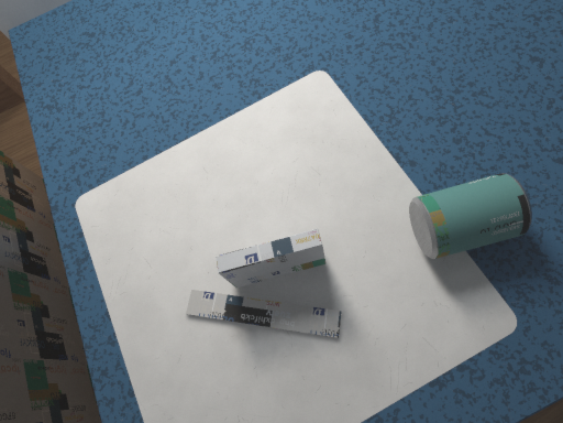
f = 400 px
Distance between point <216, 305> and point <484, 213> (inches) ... 12.9
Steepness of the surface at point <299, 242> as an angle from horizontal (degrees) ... 0
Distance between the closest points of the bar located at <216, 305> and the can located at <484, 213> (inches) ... 4.7
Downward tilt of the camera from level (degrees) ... 66
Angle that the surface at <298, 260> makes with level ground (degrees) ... 90
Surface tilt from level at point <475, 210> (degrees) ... 12
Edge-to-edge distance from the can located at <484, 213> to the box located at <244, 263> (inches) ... 4.5
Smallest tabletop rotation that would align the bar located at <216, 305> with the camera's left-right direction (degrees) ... 9
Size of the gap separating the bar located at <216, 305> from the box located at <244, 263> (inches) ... 0.4
